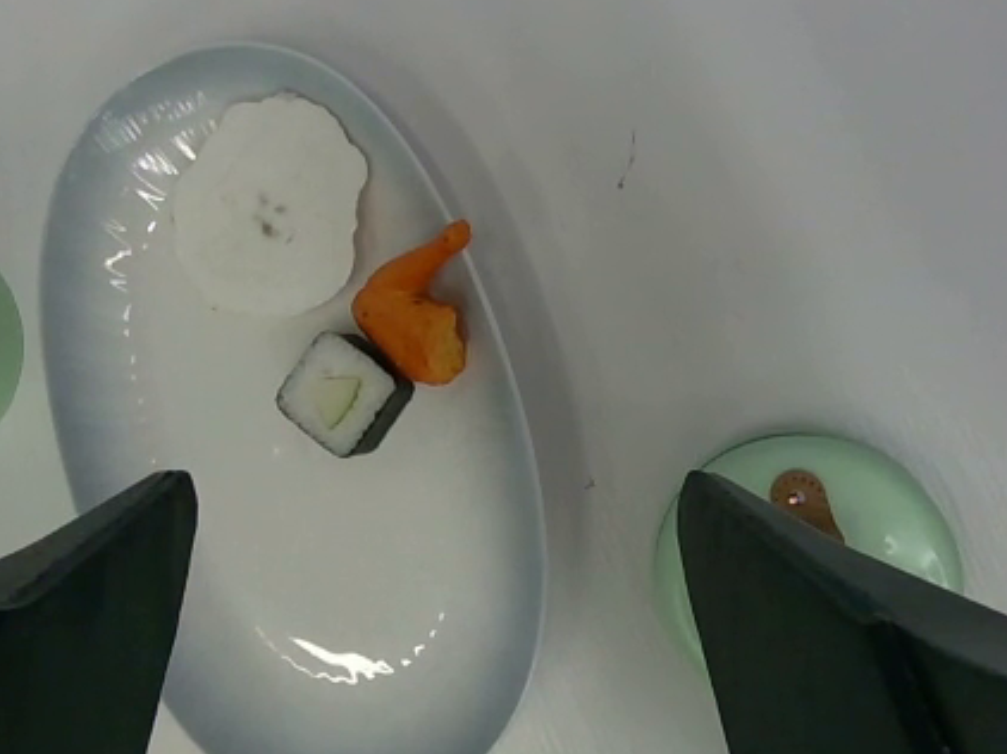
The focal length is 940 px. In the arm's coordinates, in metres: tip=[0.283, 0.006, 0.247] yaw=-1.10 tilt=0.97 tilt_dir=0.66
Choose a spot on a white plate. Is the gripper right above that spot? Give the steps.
White plate: at (363, 600)
Where the gripper would land: (591, 463)
Gap right in the picture ~ -0.094 m
Gap up in the picture ~ -0.057 m
Picture right, in the arm's axes = (cos(yaw), sin(yaw)) = (cos(-1.10), sin(-1.10)) = (0.454, -0.891)
Picture up, in the arm's axes = (-sin(yaw), cos(yaw)) = (0.891, 0.454)
Move = gap right * picture right + gap up * picture up = -0.094 * (0.454, -0.891) + (-0.057) * (0.891, 0.454) = (-0.093, 0.058) m
Target = tip + move = (0.283, 0.006) + (-0.093, 0.058) = (0.190, 0.064) m
Distance to move = sqrt((-0.093)**2 + 0.058**2) = 0.110 m
Lined up (within 0.02 m)? 0.110 >= 0.02, so no
